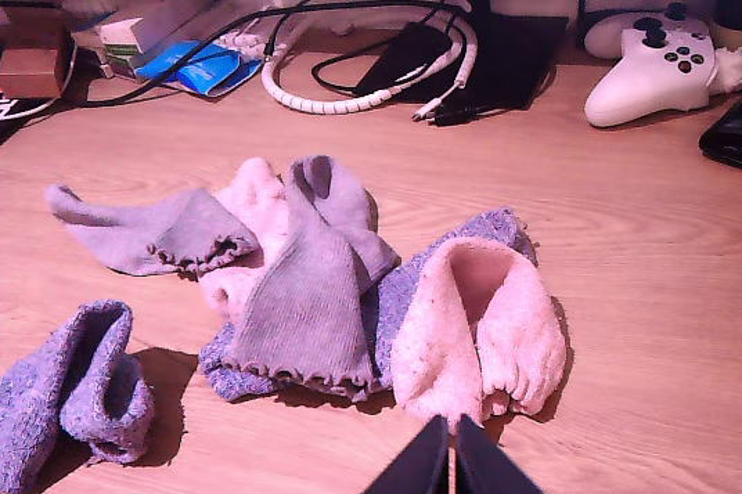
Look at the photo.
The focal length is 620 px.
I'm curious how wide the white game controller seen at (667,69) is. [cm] Looks like 9 centimetres.
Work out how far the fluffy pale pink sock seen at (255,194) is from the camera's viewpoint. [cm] The depth is 51 centimetres.
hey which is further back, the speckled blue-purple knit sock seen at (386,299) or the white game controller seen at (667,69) The white game controller sits farther back.
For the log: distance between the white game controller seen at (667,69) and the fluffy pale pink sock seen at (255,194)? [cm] Close to 35 centimetres.
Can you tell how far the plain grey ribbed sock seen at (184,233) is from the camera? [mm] It's about 463 millimetres away.
